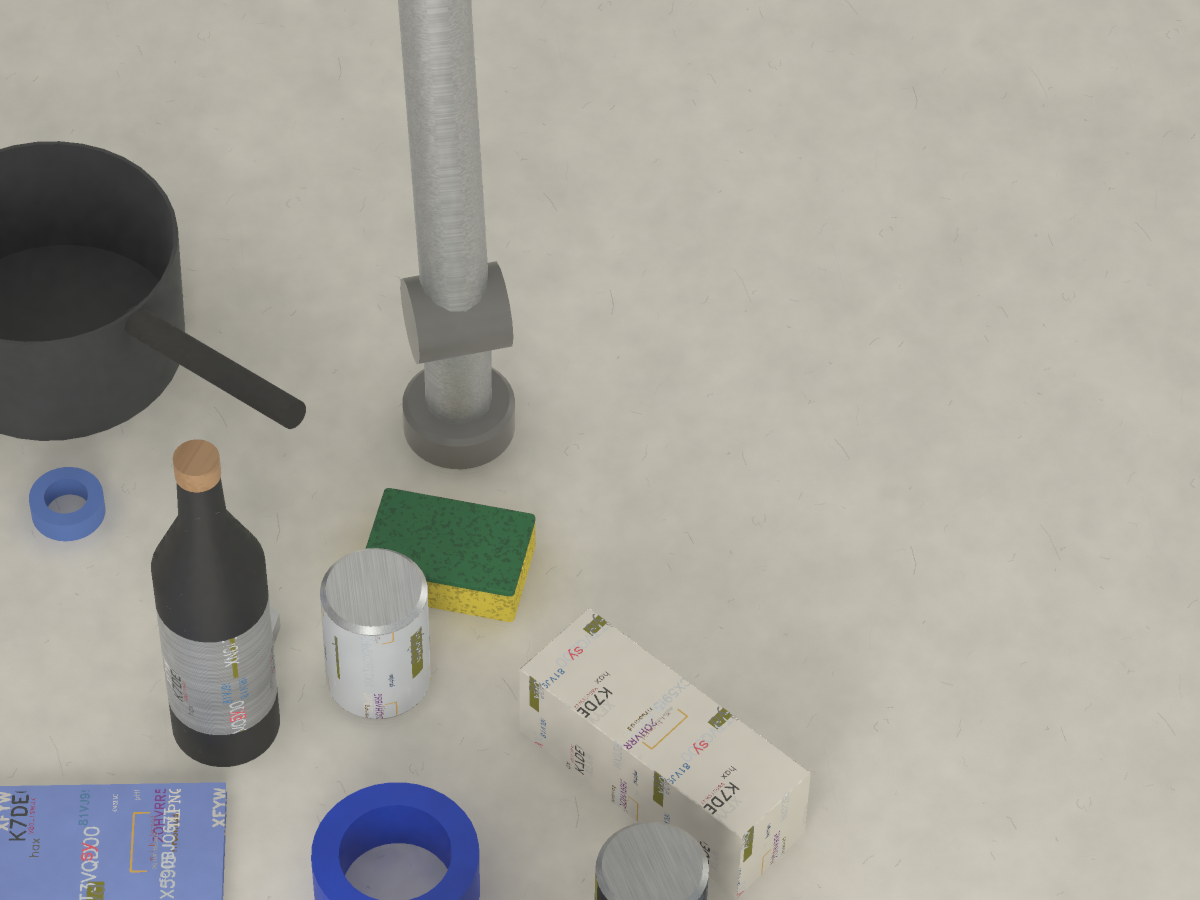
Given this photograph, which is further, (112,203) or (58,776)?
(112,203)

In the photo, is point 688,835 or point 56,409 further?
point 56,409

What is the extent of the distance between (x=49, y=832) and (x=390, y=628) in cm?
27.2

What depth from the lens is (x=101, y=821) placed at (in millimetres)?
2583

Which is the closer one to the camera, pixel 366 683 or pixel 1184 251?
pixel 366 683

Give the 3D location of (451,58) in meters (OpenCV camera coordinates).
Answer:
(-0.100, -0.263, 2.534)

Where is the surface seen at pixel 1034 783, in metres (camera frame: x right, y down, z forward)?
(0.303, 0.233, 2.628)

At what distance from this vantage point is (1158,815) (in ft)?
8.575

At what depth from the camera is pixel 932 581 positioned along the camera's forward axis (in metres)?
2.736

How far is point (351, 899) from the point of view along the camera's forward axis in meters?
2.506

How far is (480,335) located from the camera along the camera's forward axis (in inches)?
105.92

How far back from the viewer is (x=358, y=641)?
101.46 inches

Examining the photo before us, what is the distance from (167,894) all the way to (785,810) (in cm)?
42.2

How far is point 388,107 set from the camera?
9.908 ft

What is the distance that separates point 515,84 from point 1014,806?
77.3cm

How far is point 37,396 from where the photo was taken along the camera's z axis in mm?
2761

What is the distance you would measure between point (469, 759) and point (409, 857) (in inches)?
3.54
